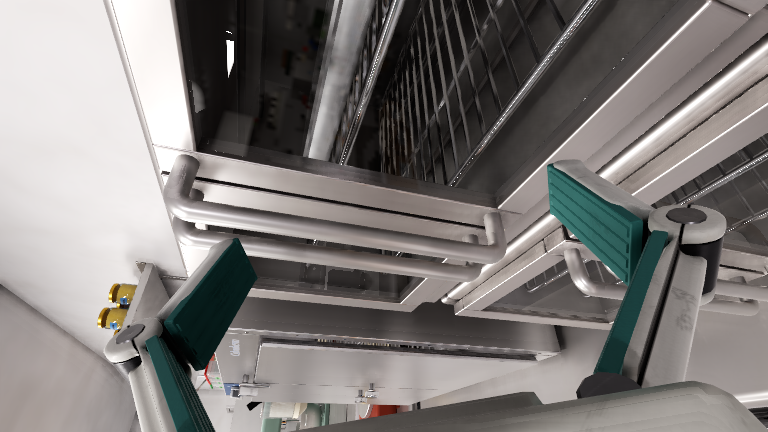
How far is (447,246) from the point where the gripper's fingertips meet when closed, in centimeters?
9.6

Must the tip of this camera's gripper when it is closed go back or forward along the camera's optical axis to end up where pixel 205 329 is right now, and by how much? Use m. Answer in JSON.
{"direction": "back", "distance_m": 0.035}

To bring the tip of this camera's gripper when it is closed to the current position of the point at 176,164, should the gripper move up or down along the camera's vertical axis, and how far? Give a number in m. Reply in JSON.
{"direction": "up", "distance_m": 0.036}

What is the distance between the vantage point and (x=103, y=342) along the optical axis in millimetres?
2382

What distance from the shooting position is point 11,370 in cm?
174.4

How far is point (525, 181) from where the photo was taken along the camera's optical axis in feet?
0.849

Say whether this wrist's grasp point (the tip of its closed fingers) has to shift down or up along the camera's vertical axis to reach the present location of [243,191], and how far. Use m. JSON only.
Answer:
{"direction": "up", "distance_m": 0.022}

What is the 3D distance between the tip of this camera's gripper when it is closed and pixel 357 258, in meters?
0.105

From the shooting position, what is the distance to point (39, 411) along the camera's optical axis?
80.04 inches

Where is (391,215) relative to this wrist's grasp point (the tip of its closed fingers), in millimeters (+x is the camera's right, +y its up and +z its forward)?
(2, 4, 120)

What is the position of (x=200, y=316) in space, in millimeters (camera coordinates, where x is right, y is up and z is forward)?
(-68, -37, 136)

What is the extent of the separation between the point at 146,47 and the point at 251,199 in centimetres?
12.2

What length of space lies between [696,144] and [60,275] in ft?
6.648

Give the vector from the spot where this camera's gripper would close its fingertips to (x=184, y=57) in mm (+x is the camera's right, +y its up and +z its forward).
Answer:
(-101, 81, 6)

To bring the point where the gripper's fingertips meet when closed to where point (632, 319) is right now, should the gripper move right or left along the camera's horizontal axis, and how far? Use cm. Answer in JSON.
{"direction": "right", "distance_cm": 4.9}

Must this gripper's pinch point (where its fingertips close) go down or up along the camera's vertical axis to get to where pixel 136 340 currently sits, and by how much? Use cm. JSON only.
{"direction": "down", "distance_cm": 3.6}

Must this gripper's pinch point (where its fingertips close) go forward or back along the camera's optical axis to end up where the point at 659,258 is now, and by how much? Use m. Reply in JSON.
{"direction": "back", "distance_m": 0.081}

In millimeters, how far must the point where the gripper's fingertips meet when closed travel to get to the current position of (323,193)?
108

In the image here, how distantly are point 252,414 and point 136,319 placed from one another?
2.141m

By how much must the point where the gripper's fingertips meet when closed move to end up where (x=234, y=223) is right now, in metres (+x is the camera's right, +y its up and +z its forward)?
(-0.094, -0.001, 0.048)
